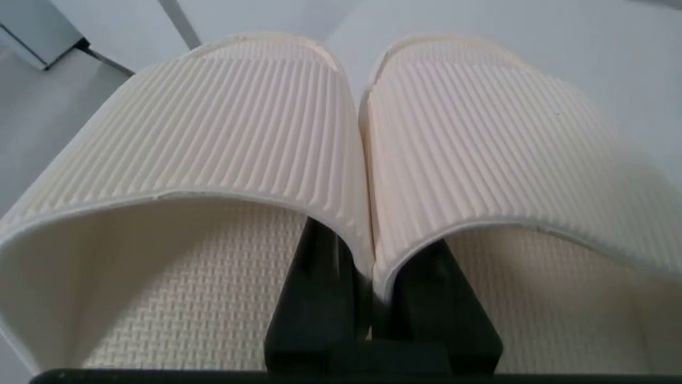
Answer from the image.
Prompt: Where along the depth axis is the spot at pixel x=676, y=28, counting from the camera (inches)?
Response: approximately 12.1 in

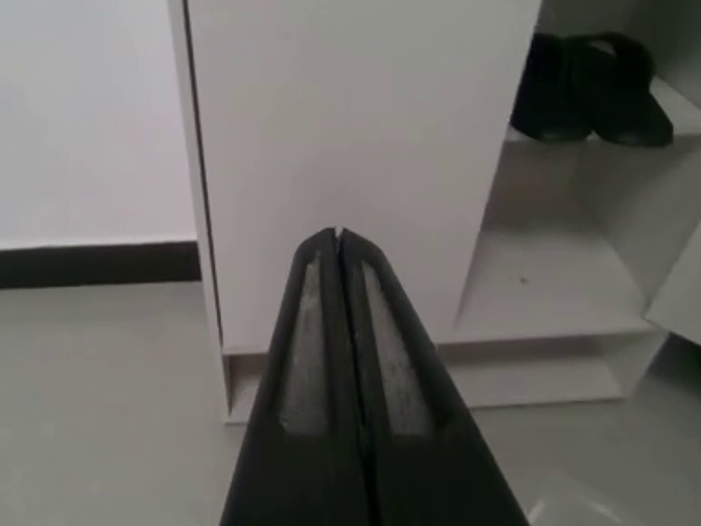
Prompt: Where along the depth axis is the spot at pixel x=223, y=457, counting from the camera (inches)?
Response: approximately 29.7 in

